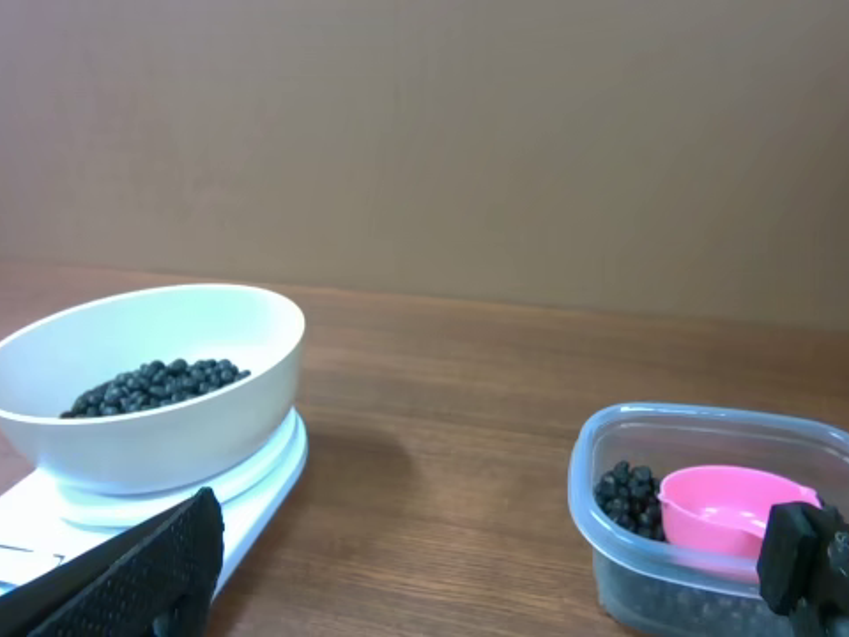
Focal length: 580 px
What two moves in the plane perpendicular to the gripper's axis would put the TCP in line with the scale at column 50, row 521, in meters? 0.244 m left, 0.156 m down
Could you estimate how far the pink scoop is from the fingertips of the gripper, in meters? Approx. 0.246 m
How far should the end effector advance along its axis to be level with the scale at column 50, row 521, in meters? Approx. 0.159 m
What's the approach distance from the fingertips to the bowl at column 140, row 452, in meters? Approx. 0.149 m
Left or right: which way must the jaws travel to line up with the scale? Left
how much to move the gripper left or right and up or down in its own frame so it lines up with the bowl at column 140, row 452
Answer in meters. 0.175 m left, 0.102 m down
